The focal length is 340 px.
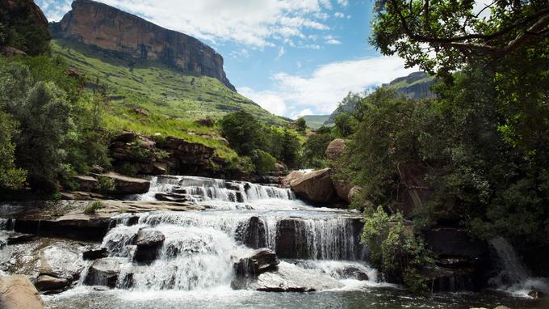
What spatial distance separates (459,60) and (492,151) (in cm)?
712

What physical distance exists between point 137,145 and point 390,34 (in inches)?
1082

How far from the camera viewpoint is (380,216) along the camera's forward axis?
16422 millimetres

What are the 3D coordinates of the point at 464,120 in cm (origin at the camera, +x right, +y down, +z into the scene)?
(967, -170, 1722)

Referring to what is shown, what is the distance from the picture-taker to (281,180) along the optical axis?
45031mm

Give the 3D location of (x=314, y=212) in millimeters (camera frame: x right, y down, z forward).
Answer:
(3050, 4406, 25828)

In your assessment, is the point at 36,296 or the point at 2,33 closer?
the point at 36,296

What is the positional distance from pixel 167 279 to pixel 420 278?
10.9m

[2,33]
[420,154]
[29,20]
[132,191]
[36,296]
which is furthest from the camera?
[29,20]

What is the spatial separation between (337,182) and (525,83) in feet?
76.5

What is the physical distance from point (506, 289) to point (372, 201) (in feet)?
29.3

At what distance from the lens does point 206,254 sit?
15.8 m

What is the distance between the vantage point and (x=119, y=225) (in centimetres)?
1741

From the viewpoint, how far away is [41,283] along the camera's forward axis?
1277 centimetres

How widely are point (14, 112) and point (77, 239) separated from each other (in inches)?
353

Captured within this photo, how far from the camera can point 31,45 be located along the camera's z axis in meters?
46.0

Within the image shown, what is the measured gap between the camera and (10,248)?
14.8m

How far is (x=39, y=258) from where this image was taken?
14.2m

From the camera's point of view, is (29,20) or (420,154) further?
(29,20)

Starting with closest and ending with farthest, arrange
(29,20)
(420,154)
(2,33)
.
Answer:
1. (420,154)
2. (2,33)
3. (29,20)

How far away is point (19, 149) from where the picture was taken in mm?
19562

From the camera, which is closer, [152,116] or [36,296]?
[36,296]

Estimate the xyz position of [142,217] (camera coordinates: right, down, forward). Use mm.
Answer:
(-7045, 3339, 18062)
